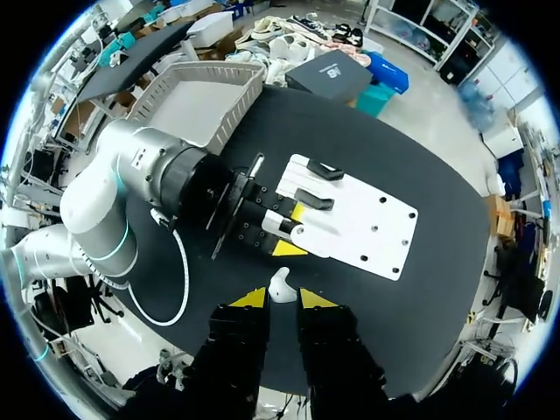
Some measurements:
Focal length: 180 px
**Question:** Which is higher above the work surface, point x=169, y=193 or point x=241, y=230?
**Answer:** point x=169, y=193

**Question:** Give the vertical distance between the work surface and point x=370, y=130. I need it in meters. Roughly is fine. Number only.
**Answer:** 0.00

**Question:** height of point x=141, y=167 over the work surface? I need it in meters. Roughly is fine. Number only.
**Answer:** 0.19

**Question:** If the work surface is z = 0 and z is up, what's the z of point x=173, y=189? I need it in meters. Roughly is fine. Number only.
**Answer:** 0.22

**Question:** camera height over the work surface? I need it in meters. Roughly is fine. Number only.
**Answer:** 0.34

